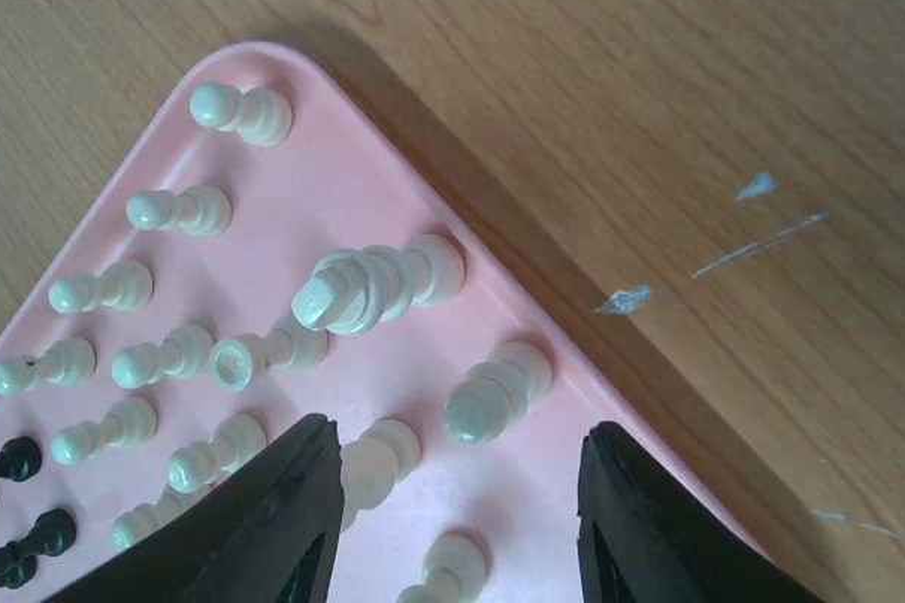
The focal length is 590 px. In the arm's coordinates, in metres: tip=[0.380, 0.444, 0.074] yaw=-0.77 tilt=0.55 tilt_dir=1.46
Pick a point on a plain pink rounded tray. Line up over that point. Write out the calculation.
Plain pink rounded tray: at (327, 191)
Spot straight below the gripper: (494, 423)
Offset right in the image ≈ -0.062 m
Offset up in the image ≈ 0.046 m
Image right, in the arm's axes = (cos(yaw), sin(yaw)) = (cos(-0.77), sin(-0.77)) = (0.718, -0.696)
Image up, in the arm's axes = (-sin(yaw), cos(yaw)) = (0.696, 0.718)
Move = offset right × image right + offset up × image up = -0.062 × (0.718, -0.696) + 0.046 × (0.696, 0.718) = (-0.013, 0.076) m
Goal = tip + move = (0.380, 0.444) + (-0.013, 0.076) = (0.367, 0.520) m
Length of the move = √((-0.013)² + 0.076²) = 0.077 m
Lined up before moving (within 0.02 m)? 0.077 ≥ 0.02, so no
